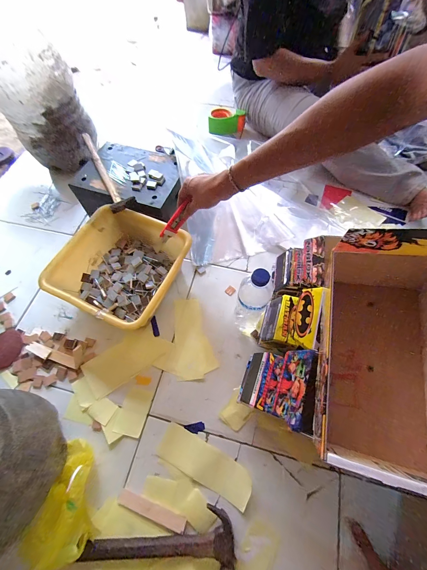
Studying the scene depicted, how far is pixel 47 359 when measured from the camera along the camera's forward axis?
1.810 ft

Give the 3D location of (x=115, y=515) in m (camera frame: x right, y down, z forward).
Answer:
(-0.178, 0.416, 0.431)

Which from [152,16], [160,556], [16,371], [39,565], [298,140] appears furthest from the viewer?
[152,16]

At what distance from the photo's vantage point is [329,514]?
0.438m

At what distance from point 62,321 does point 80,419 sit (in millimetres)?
239

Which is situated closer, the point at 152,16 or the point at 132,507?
the point at 132,507

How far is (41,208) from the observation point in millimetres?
759

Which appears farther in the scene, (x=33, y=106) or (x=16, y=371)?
(x=33, y=106)

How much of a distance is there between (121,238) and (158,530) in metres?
0.634

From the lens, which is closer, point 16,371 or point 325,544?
point 325,544

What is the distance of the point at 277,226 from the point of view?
0.715 meters

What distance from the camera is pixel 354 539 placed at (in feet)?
1.367

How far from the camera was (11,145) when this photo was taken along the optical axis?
1.097m

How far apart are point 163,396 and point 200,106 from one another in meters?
1.102

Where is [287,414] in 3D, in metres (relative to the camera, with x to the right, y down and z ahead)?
(0.113, 0.197, 0.363)

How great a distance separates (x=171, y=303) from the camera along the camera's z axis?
2.045 feet

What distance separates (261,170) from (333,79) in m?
0.662

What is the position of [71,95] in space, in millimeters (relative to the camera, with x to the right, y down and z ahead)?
(-411, -548, 691)

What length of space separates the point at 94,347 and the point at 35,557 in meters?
0.337

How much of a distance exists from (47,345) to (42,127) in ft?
2.041

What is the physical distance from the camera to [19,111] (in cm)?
64.6

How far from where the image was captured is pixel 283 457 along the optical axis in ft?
1.586

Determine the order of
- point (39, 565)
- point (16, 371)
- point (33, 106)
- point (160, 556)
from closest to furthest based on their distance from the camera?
point (39, 565), point (160, 556), point (16, 371), point (33, 106)
